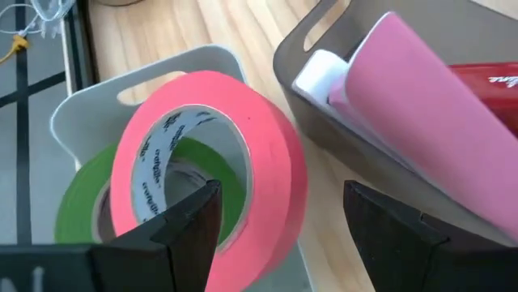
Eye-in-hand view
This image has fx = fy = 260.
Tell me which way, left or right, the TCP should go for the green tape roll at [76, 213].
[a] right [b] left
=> [b] left
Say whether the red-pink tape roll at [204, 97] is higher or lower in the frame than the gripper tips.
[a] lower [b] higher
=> [b] higher
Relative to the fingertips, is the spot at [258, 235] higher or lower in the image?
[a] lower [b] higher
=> [a] lower
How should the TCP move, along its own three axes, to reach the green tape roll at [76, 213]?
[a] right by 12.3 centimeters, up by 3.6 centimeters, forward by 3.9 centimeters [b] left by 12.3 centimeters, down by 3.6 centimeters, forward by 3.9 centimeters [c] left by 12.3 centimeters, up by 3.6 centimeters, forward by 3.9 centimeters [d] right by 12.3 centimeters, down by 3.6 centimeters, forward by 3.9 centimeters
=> [b] left by 12.3 centimeters, down by 3.6 centimeters, forward by 3.9 centimeters
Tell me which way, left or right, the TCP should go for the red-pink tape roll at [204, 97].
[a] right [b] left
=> [b] left
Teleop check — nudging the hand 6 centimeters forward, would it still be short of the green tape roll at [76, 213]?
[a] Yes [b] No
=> [b] No
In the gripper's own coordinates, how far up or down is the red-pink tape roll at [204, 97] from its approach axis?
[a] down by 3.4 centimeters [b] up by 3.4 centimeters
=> [b] up by 3.4 centimeters
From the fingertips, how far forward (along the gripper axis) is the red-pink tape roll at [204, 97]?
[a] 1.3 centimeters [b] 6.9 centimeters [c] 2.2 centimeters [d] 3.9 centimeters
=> [d] 3.9 centimeters
